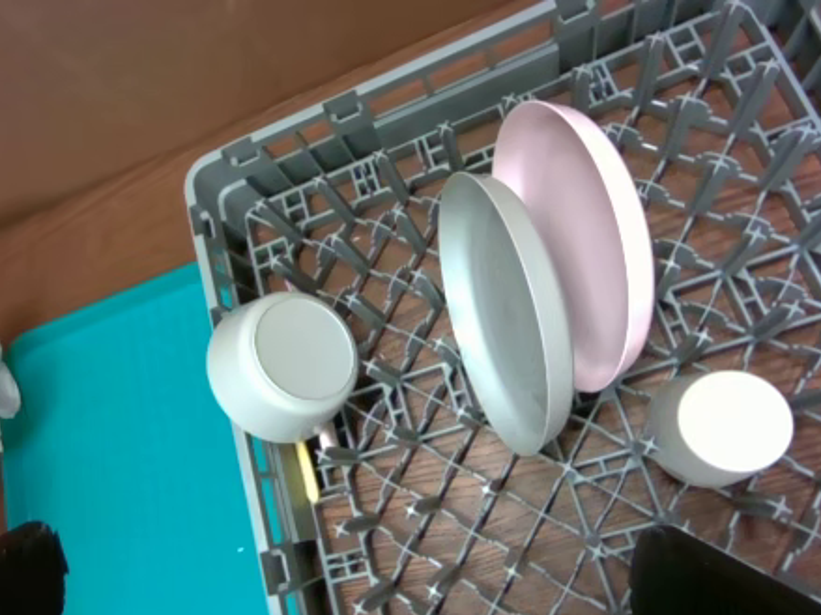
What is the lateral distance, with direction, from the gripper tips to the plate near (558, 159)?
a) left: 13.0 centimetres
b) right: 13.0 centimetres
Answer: b) right: 13.0 centimetres
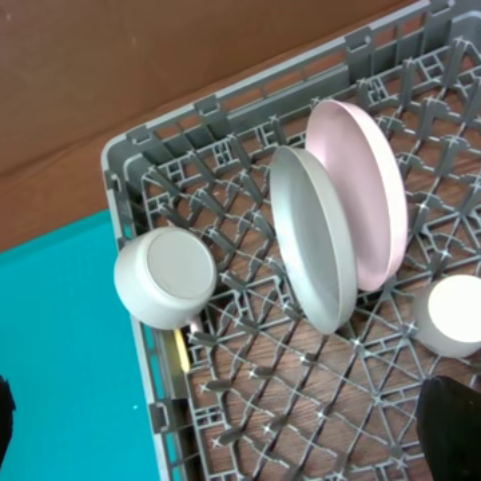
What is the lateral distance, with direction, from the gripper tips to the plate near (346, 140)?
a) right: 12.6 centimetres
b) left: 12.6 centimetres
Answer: a) right: 12.6 centimetres
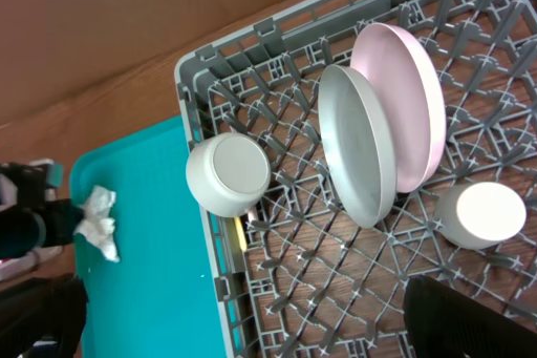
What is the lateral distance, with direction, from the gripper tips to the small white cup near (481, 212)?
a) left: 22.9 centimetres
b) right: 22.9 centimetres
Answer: b) right: 22.9 centimetres
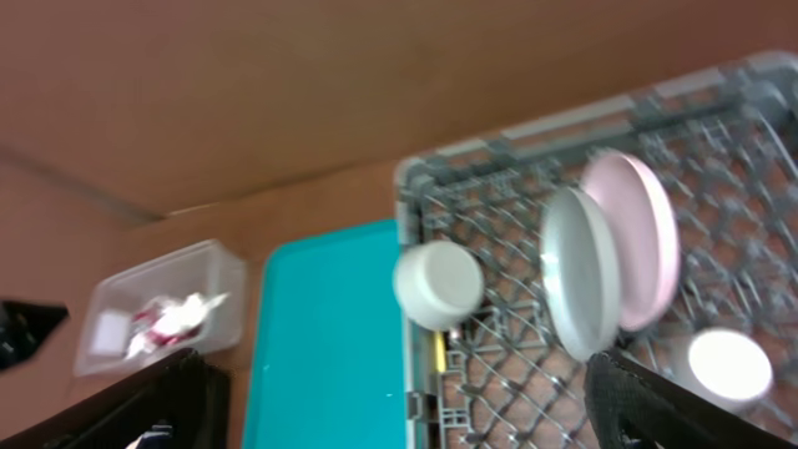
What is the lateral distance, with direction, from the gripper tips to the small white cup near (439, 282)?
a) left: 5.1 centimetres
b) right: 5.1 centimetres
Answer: b) right: 5.1 centimetres
